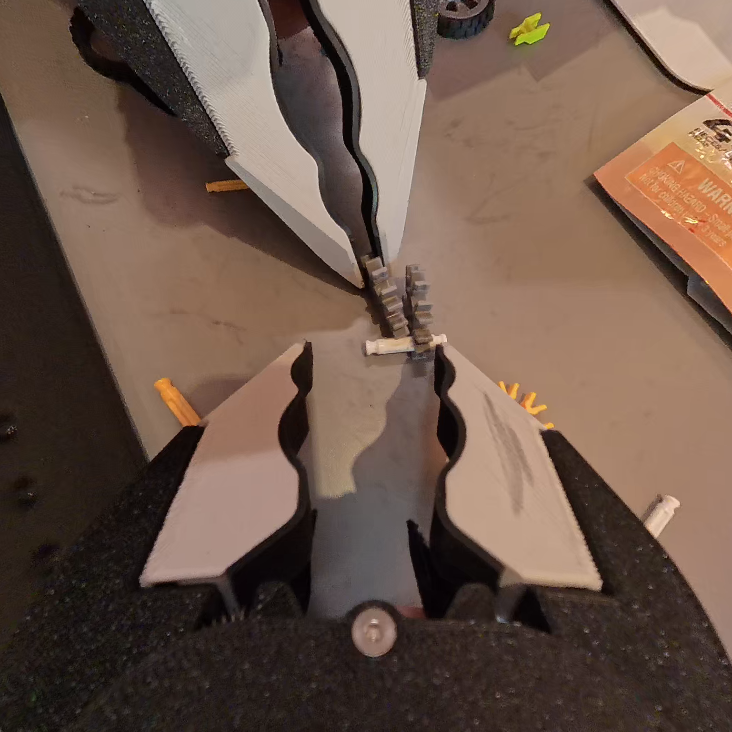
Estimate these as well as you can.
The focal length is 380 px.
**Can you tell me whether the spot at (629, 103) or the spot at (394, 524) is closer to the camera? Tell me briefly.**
Looks like the spot at (394, 524).

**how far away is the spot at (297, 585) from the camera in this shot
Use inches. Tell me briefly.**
About 5.3 inches from the camera.

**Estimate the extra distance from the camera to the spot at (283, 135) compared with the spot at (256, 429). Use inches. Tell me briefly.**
Something like 1.0 inches.

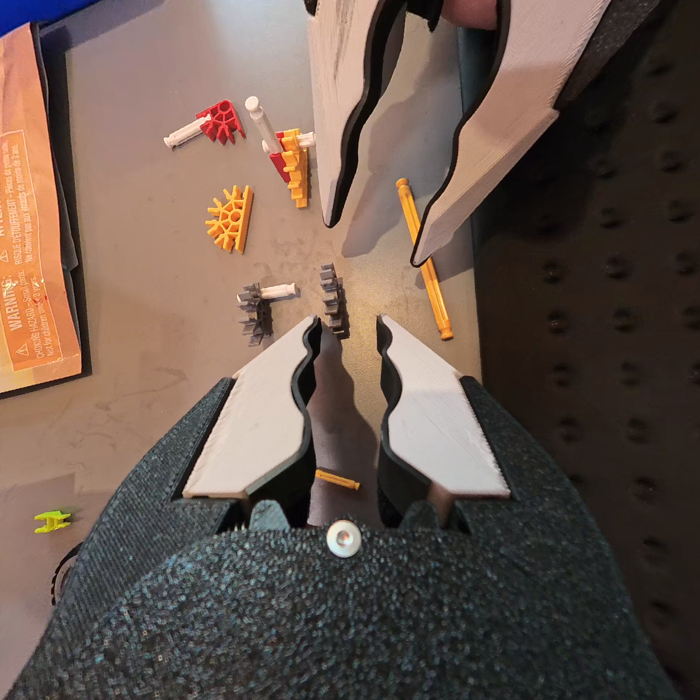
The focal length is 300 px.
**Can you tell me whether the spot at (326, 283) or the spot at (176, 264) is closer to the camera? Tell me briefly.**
Looks like the spot at (326, 283).

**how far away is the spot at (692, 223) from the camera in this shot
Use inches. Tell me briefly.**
About 4.6 inches from the camera.

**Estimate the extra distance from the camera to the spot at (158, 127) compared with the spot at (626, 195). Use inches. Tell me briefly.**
Something like 2.7 inches.

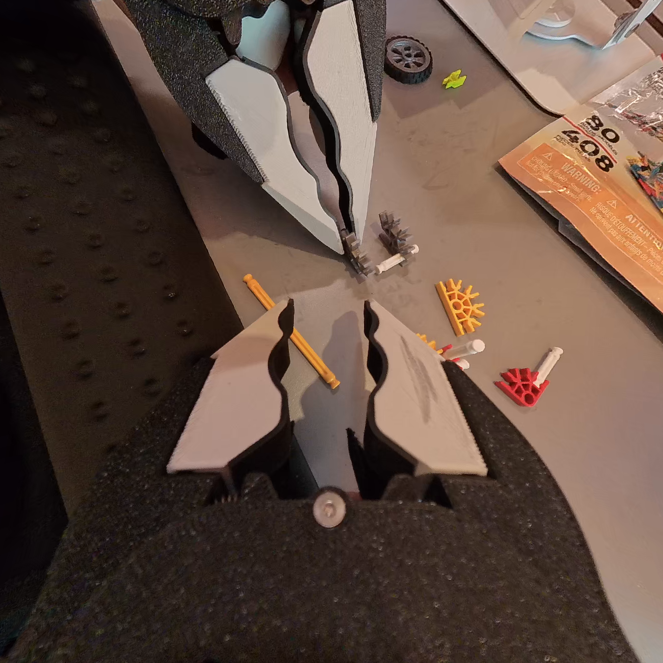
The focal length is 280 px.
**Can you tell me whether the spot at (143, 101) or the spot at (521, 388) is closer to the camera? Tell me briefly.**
Looks like the spot at (521, 388).

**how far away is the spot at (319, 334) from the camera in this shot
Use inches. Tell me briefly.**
About 6.7 inches from the camera.

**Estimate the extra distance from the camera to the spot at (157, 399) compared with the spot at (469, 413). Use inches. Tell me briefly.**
Something like 2.3 inches.

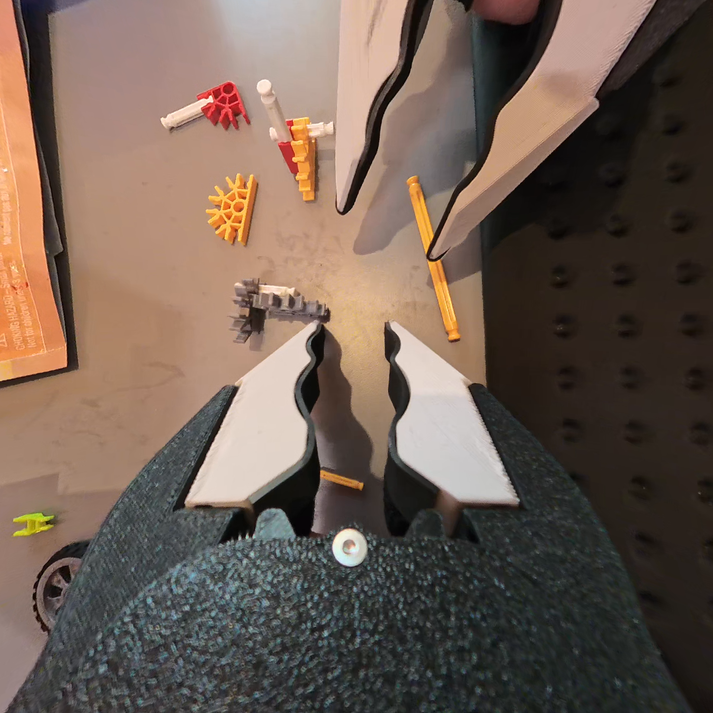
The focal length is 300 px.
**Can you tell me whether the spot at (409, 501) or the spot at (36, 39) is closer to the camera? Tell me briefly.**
Looks like the spot at (409, 501).

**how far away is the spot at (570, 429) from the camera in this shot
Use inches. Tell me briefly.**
About 4.8 inches from the camera.

